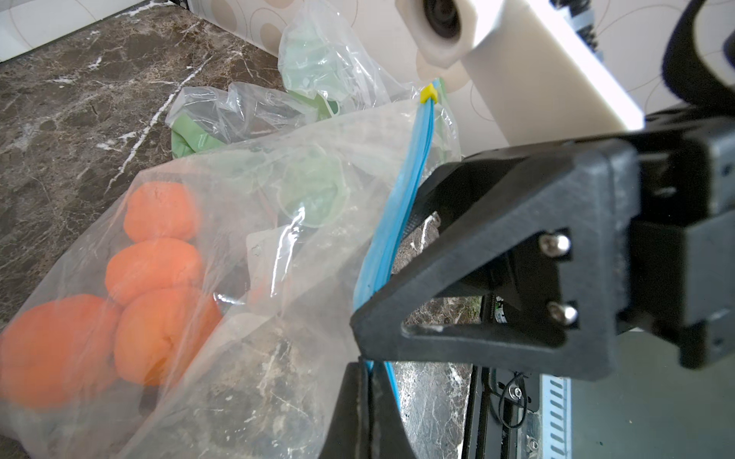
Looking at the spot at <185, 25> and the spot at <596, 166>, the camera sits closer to the spot at <596, 166>.
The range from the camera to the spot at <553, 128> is 10.0 cm.
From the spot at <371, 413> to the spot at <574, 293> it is 6.6 cm.
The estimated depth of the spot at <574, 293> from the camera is 7.4 cm.
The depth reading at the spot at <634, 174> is 6.7 cm.
